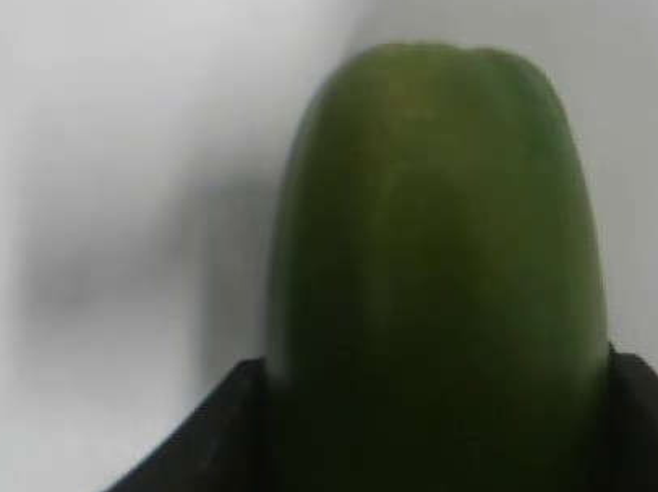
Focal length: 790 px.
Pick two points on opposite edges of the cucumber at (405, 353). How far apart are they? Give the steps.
True span ≈ 4.5 cm
Endpoints: (266, 353), (606, 353)
Span in pixels = 606 - 266 = 340 px
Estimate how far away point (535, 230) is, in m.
0.097
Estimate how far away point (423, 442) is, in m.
0.090
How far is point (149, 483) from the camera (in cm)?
8.3
